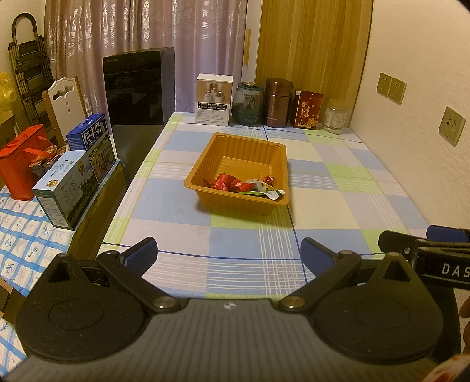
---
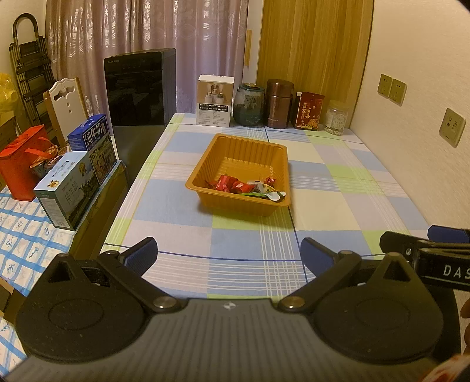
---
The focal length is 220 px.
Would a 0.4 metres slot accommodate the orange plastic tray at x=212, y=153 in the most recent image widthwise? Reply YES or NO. YES
